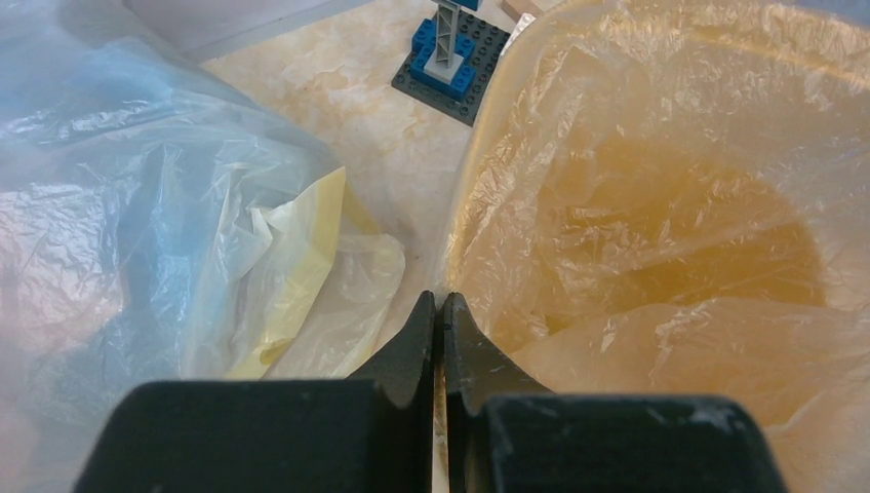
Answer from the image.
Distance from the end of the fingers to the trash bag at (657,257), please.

approx. 153 millimetres

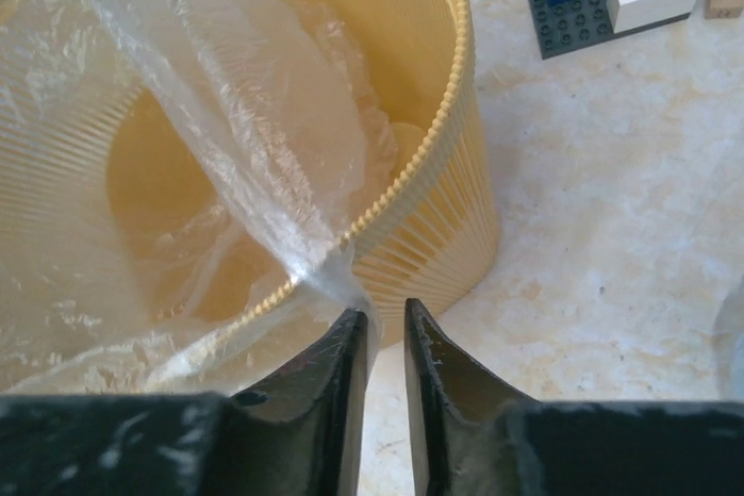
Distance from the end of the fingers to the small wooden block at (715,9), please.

approx. 429 millimetres

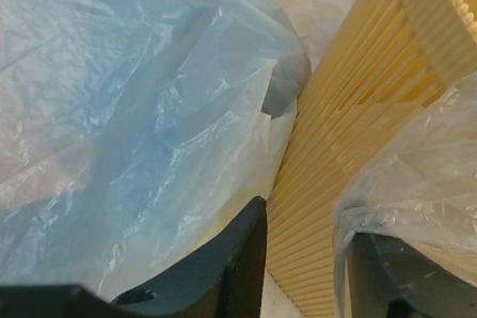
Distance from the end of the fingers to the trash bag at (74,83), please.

approx. 117 millimetres

